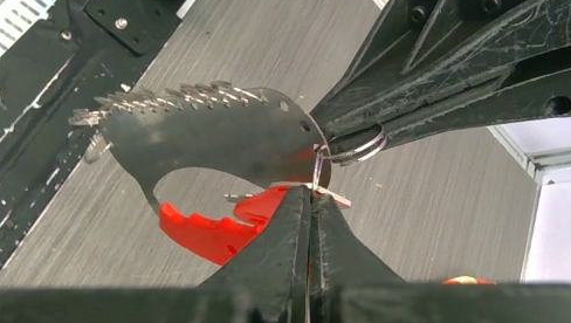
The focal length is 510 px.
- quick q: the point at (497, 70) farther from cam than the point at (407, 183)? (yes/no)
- no
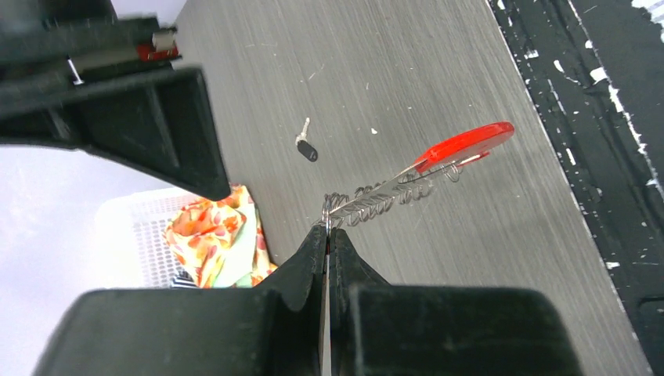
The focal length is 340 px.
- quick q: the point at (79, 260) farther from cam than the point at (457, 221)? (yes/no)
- yes
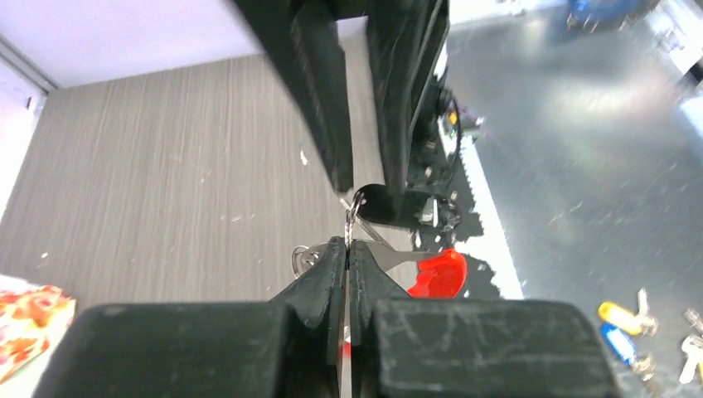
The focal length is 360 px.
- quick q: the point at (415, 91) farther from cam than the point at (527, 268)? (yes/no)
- no
